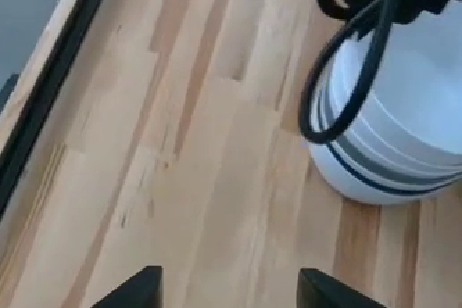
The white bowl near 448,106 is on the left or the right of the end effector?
right

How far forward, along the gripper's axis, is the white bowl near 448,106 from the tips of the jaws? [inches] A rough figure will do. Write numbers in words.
twelve inches

